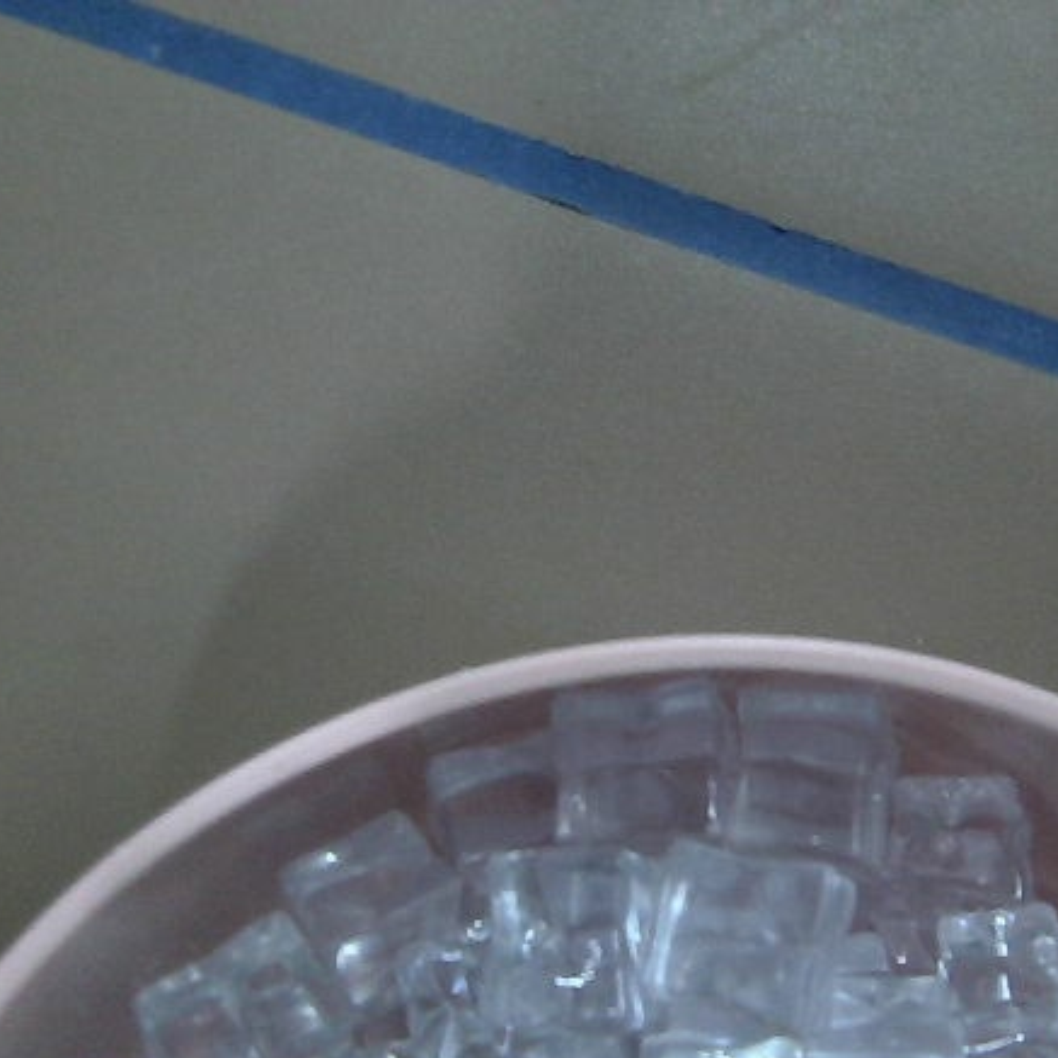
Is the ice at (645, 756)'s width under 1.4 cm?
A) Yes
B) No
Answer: B)
